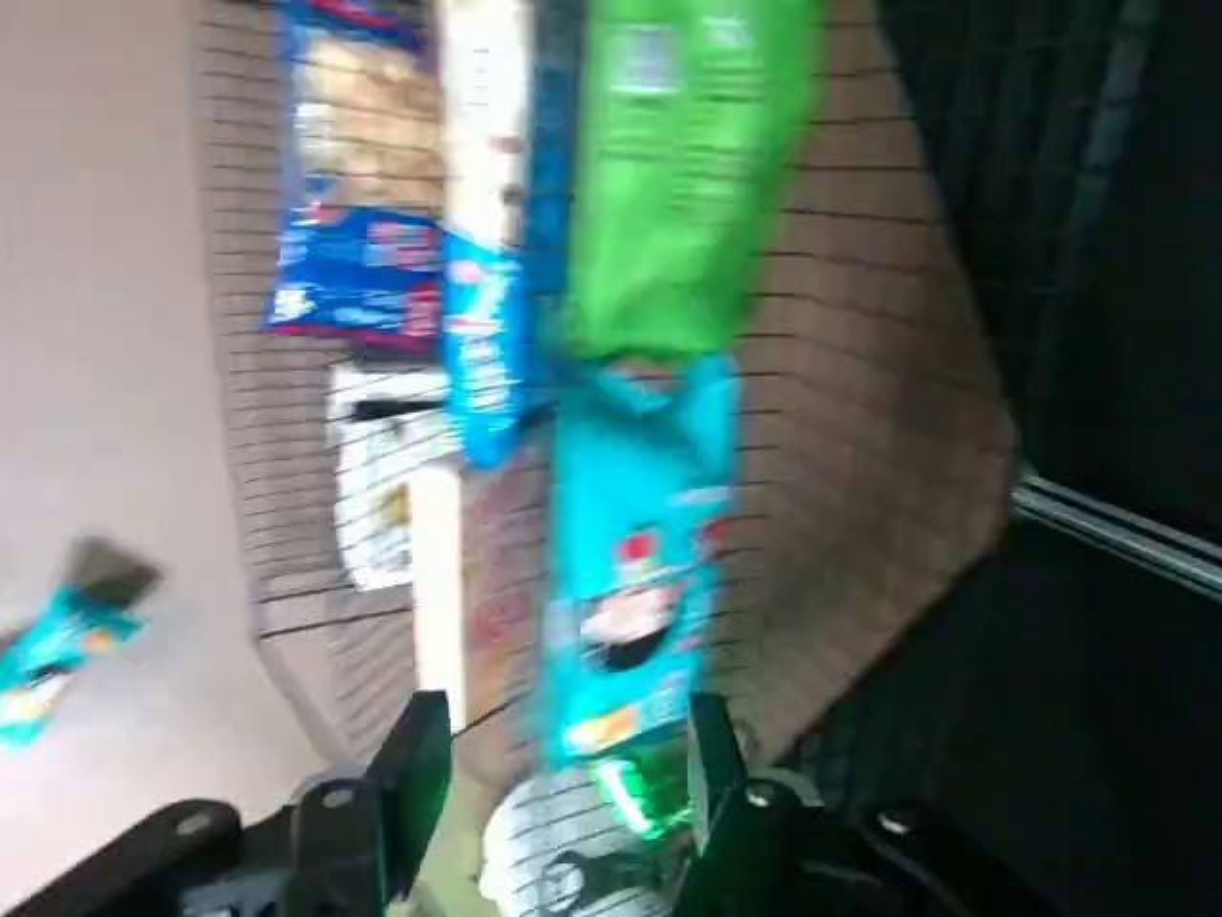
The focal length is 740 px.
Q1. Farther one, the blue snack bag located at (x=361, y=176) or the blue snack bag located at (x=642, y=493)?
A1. the blue snack bag located at (x=361, y=176)

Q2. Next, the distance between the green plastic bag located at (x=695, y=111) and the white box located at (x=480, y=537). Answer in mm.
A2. 271 mm

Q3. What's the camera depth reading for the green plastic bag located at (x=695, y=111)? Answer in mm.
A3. 166 mm

